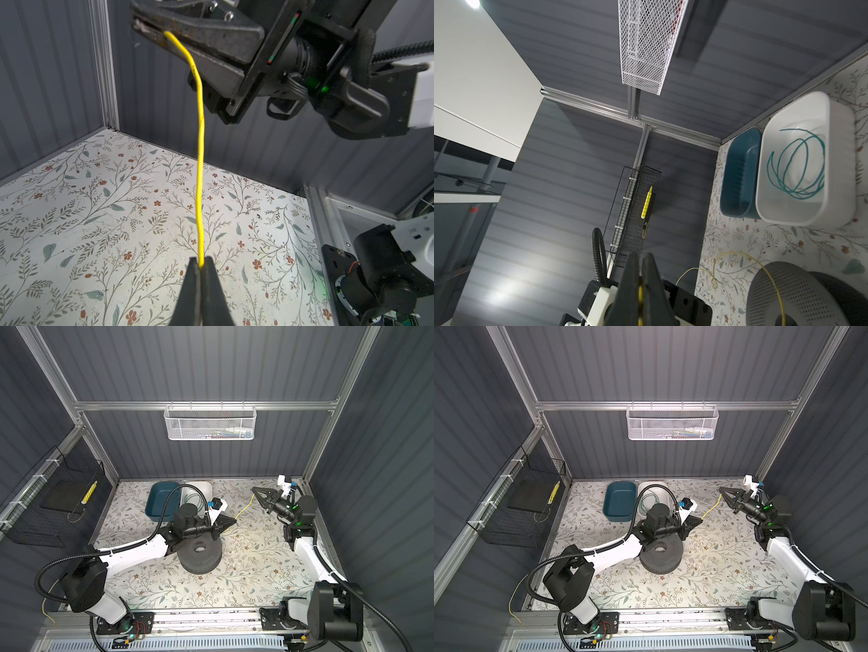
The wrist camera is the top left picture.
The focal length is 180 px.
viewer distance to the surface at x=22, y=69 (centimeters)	37
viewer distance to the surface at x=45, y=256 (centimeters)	29
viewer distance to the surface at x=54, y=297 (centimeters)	25
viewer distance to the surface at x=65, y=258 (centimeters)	29
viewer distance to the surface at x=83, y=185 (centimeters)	41
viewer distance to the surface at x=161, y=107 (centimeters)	61
